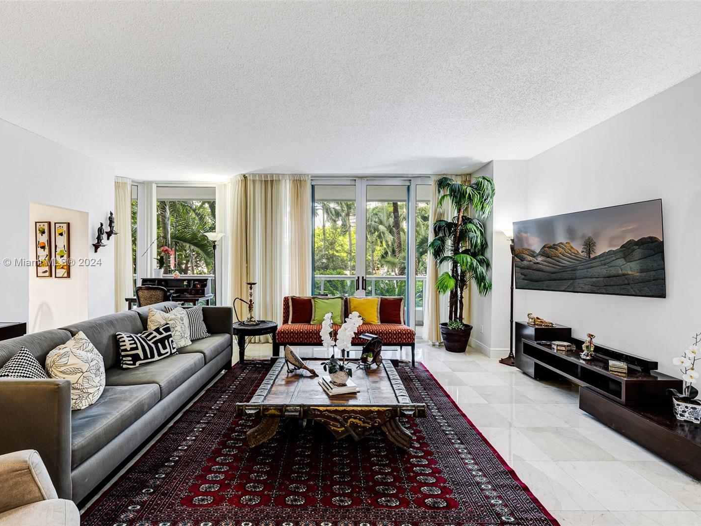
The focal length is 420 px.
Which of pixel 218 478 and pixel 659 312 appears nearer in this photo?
pixel 218 478

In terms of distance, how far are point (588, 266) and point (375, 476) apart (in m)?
2.81

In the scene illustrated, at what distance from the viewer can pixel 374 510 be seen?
6.89 feet

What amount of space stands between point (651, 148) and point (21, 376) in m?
4.56

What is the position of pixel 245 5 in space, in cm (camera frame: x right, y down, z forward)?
(-55, -134, 215)

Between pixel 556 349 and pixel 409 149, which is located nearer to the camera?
pixel 556 349

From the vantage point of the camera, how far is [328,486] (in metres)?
2.31

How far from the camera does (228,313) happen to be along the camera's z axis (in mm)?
4744

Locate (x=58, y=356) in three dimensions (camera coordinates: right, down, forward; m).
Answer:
(-1.70, 0.54, 2.38)

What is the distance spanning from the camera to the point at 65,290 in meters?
5.39

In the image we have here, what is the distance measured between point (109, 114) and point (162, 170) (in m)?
2.36

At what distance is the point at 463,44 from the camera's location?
2.55 metres

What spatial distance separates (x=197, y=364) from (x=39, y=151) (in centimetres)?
296

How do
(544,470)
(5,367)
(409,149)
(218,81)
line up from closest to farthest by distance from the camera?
(5,367) < (544,470) < (218,81) < (409,149)

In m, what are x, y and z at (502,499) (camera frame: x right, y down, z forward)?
(0.80, 1.24, 2.22)

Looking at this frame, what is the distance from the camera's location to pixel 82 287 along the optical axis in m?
5.34

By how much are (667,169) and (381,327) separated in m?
3.21

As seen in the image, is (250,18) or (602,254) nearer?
(250,18)

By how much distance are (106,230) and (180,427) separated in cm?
380

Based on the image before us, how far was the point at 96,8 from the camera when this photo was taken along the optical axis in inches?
84.5

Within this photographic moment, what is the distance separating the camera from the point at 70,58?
2.68 meters

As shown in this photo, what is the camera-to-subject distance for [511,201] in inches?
217

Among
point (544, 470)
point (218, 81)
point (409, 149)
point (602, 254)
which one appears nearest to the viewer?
point (544, 470)
